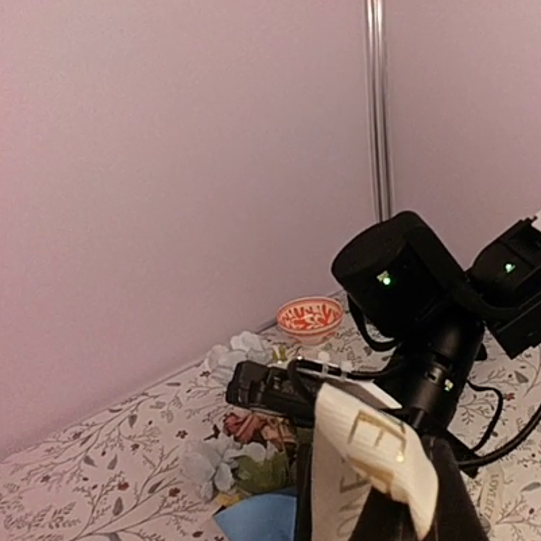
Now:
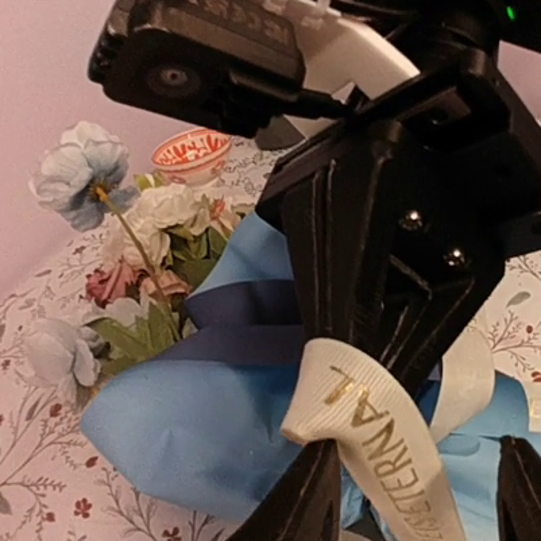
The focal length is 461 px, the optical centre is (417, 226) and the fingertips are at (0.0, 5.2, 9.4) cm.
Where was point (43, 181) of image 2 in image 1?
[218, 366]
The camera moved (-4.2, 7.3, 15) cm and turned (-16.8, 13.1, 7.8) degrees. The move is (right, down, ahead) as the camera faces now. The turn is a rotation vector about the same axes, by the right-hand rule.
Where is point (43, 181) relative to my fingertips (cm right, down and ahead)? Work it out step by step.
Match in image 1: (218, 366)
Lens distortion: too large to triangulate
Depth by eye ≈ 19.2 cm
Right of the camera ≈ -20.2 cm
Down from the camera ≈ -2.4 cm
From the fingertips = (right, down, depth) - fingertips = (-20.2, -2.4, 19.2) - (0.0, 5.2, 9.4) = (-20.2, -7.6, 9.8) cm
Between the fingers? no
